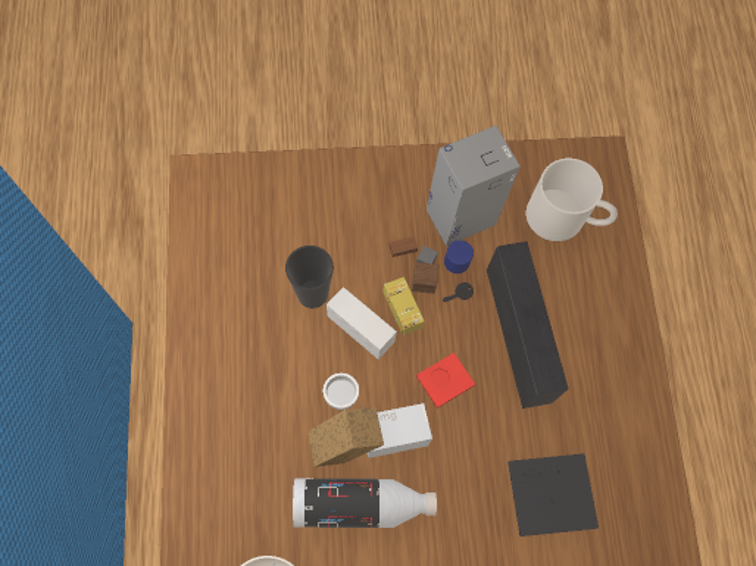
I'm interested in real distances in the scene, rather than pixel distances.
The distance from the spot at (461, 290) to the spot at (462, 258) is 0.05 m.
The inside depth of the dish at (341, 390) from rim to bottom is 0.02 m.
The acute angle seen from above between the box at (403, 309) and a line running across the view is 67°.
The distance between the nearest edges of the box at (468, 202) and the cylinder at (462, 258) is 0.01 m.
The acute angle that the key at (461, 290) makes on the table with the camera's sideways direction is 44°.
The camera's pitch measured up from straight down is 22°.
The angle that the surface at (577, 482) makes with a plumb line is 90°.
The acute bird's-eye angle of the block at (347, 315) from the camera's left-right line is 41°.
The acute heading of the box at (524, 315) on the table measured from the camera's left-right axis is 79°.
